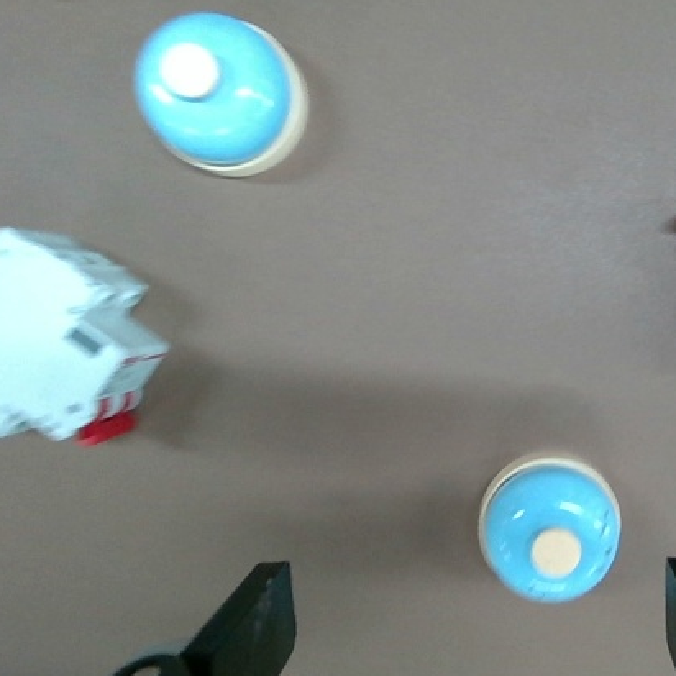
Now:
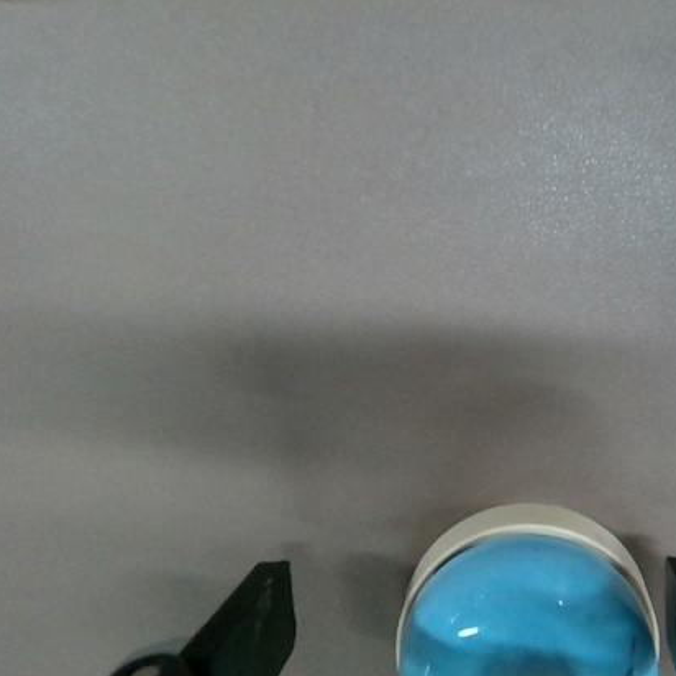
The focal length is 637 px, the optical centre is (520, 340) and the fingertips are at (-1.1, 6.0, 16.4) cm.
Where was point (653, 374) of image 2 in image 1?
[616, 381]
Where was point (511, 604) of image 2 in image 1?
[542, 497]
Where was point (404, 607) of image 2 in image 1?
[485, 503]
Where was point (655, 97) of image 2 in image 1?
[618, 235]
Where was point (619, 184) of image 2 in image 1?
[598, 281]
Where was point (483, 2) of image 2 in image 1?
[528, 185]
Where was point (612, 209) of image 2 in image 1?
[595, 293]
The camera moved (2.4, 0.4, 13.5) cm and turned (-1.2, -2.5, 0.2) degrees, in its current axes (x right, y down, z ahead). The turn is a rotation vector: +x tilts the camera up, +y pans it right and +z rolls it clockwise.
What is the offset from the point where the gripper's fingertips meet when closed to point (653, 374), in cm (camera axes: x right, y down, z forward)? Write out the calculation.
Same point in image 1: (616, 381)
Lens distortion: small
With the camera's turn undone = (616, 381) rotated by (1.2, 2.5, -0.2) degrees = (645, 367)
Parallax in x = 645 - 653 = -8 px, too small to triangulate
Depth: about 15.7 cm
Right of the camera = (x - centre x) * depth / focal length = (653 - 520) * 15.7 / 637 = 3.3 cm
Down from the camera = (y - centre y) * depth / focal length = (374 - 340) * 15.7 / 637 = 0.8 cm
Offset = (right, down, depth) - fingertips = (3.3, 0.8, 15.7) - (-1.1, 6.0, 16.4) = (4.4, -5.2, -0.7) cm
Is that point where the fingertips would close? no
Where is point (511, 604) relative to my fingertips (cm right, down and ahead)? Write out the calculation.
Same point in image 1: (542, 497)
Lens distortion: small
With the camera's turn undone = (542, 497) rotated by (1.2, 2.5, -0.2) degrees = (570, 483)
Parallax in y = 483 - 604 = -121 px
Pixels from centre = 483 - 340 = 143 px
Depth = (focal length * move down - pixels from centre * move ahead) / parallax = (637 * 0.4 - 143 * 13.5) / (-121) = (254.8 - 1930.5) / (-121) = -1675.7 / (-121) = 13.8 cm
Right of the camera = (x - centre x) * depth / focal length = (511 - 520) * 13.8 / 637 = -0.2 cm
Down from the camera = (y - centre y) * depth / focal length = (604 - 340) * 13.8 / 637 = 5.7 cm
Offset = (right, down, depth) - fingertips = (-0.2, 5.7, 13.8) - (-1.1, 6.0, 16.4) = (0.9, -0.3, -2.6) cm
Is that point where the fingertips would close? yes
